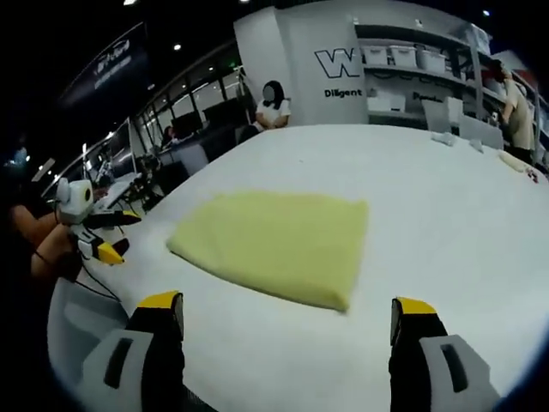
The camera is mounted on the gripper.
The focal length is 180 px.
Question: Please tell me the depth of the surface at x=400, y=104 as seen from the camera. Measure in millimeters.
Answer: 1516

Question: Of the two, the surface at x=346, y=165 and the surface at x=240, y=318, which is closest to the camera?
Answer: surface at x=240, y=318

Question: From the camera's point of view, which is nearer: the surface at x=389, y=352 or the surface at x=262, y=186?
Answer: surface at x=389, y=352

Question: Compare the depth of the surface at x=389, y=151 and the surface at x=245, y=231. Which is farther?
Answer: surface at x=389, y=151

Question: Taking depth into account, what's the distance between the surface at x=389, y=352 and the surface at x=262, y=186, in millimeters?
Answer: 434

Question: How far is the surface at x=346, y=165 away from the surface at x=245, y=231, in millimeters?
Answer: 328

